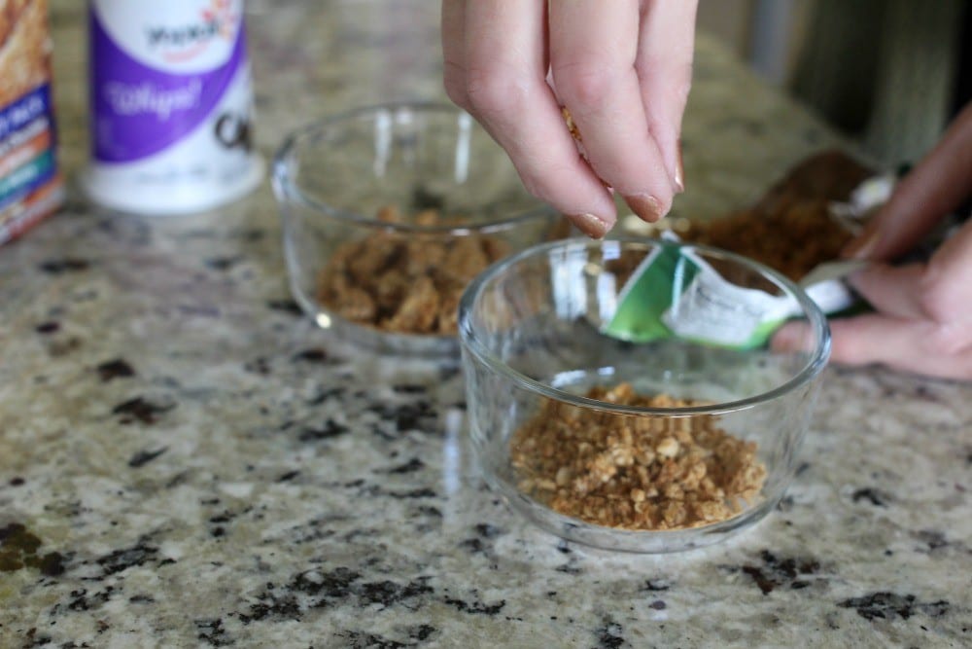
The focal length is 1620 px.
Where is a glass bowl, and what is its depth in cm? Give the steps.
Position in the image: (619, 437)
Endpoints: (465, 352), (803, 434)
Span in the image = sqrt((803 - 465)**2 + (434 - 352)**2) = 348 px
Physical span ~ 10.9 cm
Distance = focal length * physical span / span in the image = 1620 * 10.9 / 348 = 50.7 cm
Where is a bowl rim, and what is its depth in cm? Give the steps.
Position in the image: (618, 409)
Endpoints: (461, 318), (828, 344)
Span in the image = sqrt((828 - 461)**2 + (344 - 318)**2) = 368 px
Physical span ~ 11.4 cm
Distance = focal length * physical span / span in the image = 1620 * 11.4 / 368 = 50.2 cm
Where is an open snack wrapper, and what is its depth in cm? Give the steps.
Position in the image: (713, 301)
Endpoints: (618, 305), (853, 297)
Span in the image = sqrt((853 - 618)**2 + (305 - 297)**2) = 235 px
Physical span ~ 8.3 cm
Distance = focal length * physical span / span in the image = 1620 * 8.3 / 235 = 57.2 cm
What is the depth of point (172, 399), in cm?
56.1
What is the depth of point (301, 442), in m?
0.542
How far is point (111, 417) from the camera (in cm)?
54.9
